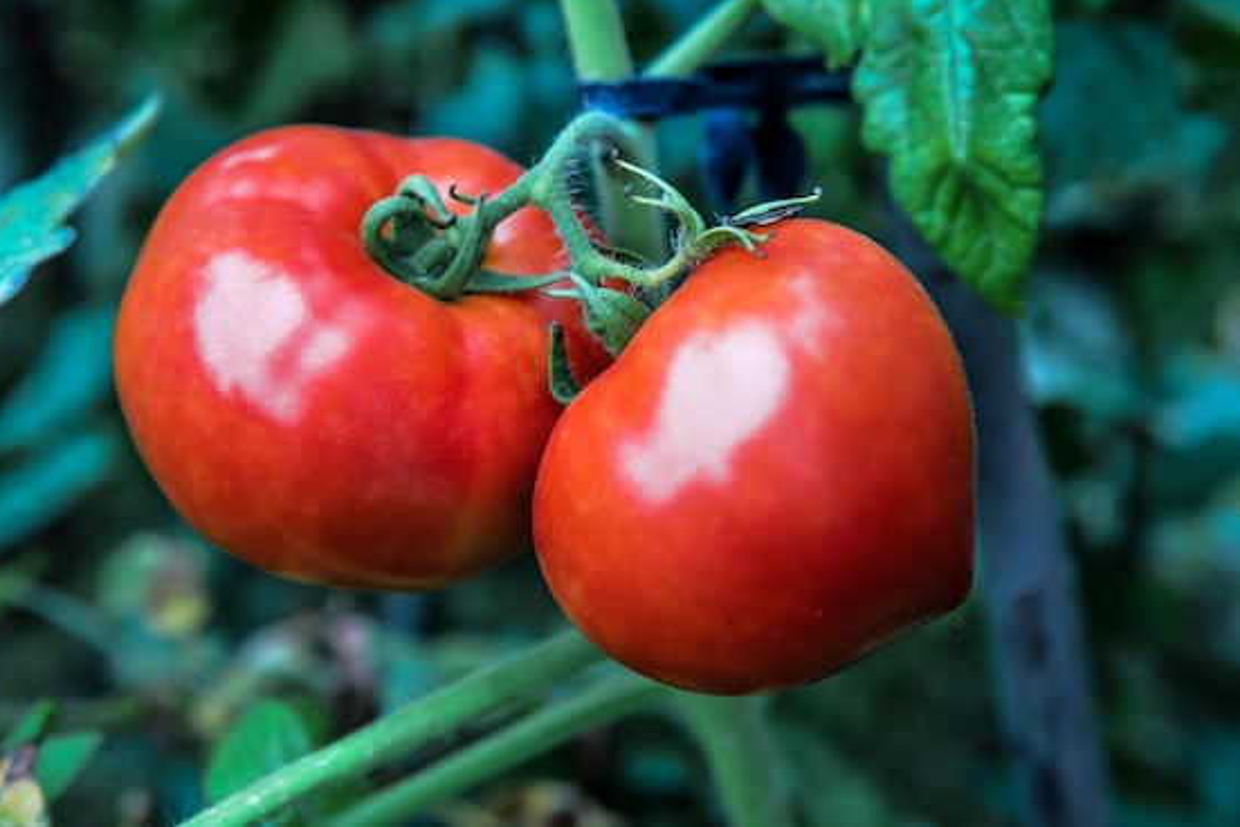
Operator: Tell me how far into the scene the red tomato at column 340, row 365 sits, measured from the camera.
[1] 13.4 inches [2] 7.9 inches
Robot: 1
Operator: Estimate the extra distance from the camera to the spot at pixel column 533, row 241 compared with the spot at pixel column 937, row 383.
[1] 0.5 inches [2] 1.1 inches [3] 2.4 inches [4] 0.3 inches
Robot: 3
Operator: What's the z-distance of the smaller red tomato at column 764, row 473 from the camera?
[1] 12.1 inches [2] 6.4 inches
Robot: 1
